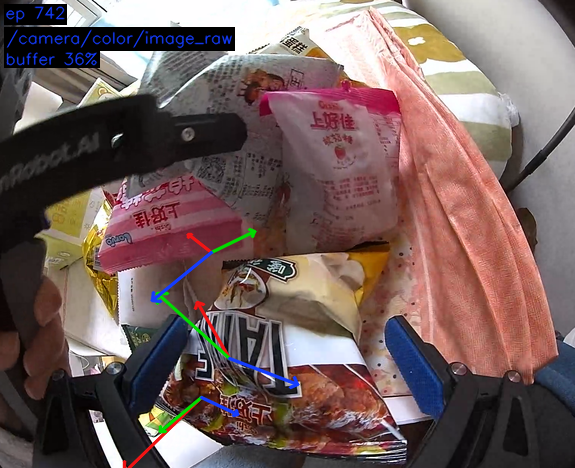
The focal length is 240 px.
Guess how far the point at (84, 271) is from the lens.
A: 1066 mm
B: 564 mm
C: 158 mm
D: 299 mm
D
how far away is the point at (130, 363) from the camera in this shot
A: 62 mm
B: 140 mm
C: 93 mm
A
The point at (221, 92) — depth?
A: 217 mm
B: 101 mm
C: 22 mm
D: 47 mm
B
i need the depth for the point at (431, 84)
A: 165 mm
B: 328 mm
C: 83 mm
B
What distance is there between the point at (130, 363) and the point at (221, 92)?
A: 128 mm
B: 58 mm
A
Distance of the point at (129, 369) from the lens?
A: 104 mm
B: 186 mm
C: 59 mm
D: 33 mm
C
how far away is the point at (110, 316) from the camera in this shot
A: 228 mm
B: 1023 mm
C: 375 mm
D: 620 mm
A
